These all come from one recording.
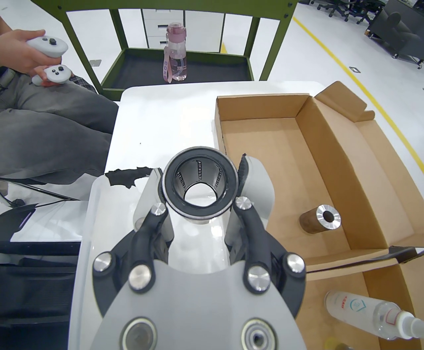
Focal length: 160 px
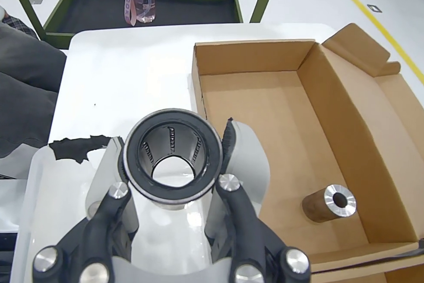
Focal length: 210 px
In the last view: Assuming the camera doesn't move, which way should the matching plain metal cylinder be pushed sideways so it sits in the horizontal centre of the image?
left
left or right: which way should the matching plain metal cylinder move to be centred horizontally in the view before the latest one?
left
